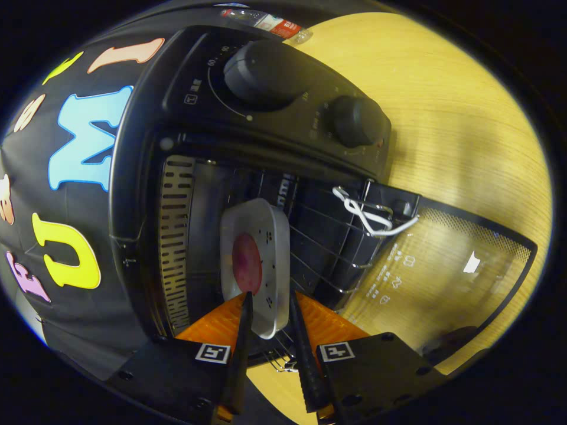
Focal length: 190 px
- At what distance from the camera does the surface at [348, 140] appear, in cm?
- Approximately 9.5 cm
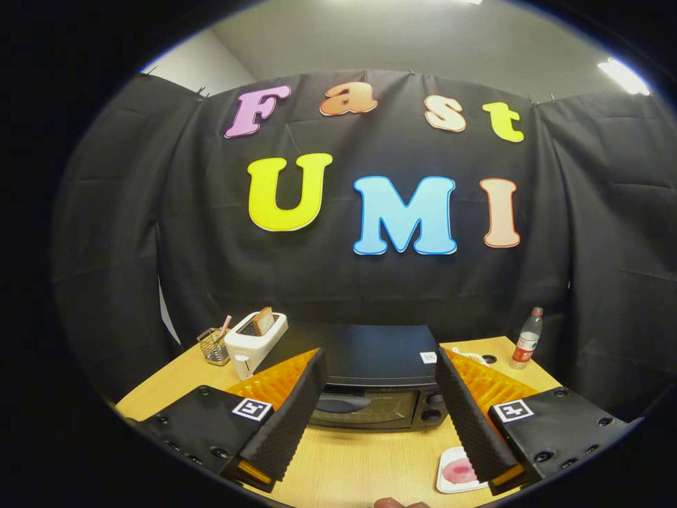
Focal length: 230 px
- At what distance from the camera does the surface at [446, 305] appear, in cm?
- Approximately 71.4 cm
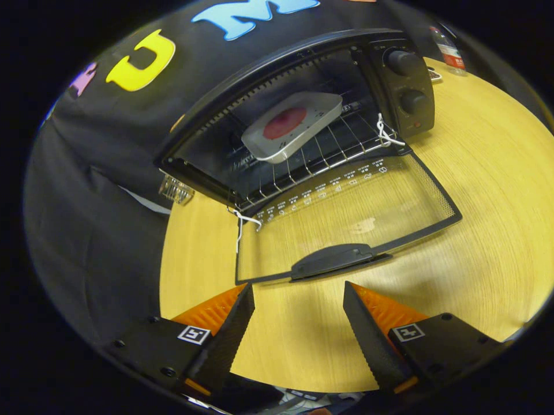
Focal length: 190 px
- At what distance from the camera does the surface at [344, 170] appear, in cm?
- Approximately 23.6 cm
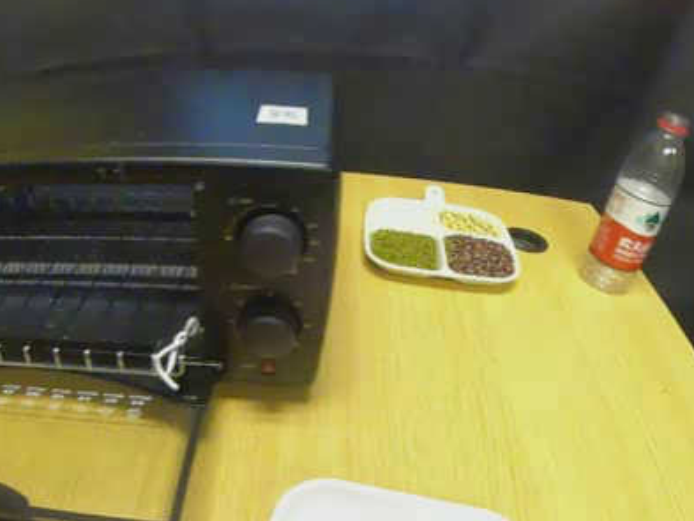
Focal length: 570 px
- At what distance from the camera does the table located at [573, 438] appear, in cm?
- Approximately 37.7 cm
